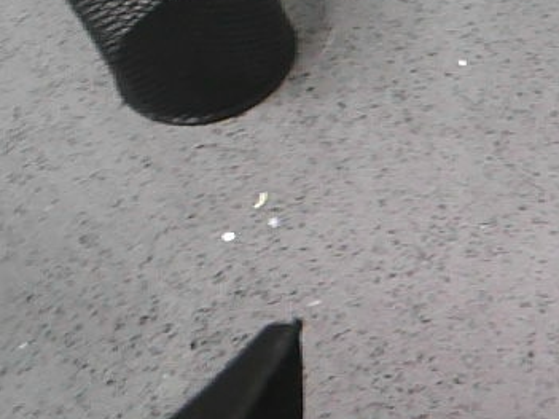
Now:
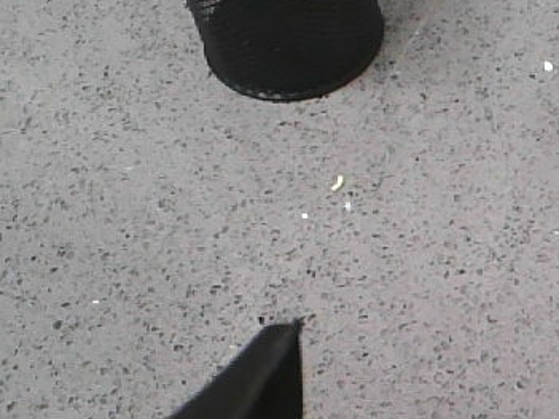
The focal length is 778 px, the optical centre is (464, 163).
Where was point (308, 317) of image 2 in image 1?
[240, 339]
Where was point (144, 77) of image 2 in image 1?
[55, 114]
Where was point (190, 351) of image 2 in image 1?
[123, 384]
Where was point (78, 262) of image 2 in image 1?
[2, 307]
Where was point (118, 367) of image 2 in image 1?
[51, 408]
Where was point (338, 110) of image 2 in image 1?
[256, 128]
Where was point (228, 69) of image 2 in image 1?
[139, 97]
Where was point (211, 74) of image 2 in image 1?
[123, 104]
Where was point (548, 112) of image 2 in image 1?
[466, 108]
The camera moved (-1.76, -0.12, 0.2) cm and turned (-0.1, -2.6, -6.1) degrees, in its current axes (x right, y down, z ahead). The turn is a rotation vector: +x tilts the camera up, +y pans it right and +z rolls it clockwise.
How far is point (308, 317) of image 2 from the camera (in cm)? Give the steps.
Match in image 1: (240, 339)
Lens distortion: small
Without the rotation = (240, 339) rotated by (0.1, 2.6, 6.1) degrees = (261, 313)
Parallax in x = 261 − 308 = -47 px
Pixels from centre = 261 − 464 = -203 px
Depth = (focal length × move right − pixels from centre × move ahead) / parallax = (778 × (-1.76) − (-203) × 0.2) / (-47) = (-1369.28 − (-40.6)) / (-47) = -1328.68 / (-47) = 28.3 cm
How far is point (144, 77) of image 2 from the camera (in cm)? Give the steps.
Match in image 1: (55, 114)
Lens distortion: small
Without the rotation = (55, 114) rotated by (0.1, 2.6, 6.1) degrees = (106, 73)
Parallax in x = 106 − 144 = -38 px
Pixels from centre = 106 − 464 = -358 px
Depth = (focal length × move right − pixels from centre × move ahead) / parallax = (778 × (-1.76) − (-358) × 0.2) / (-38) = (-1369.28 − (-71.6)) / (-38) = -1297.68 / (-38) = 34.1 cm
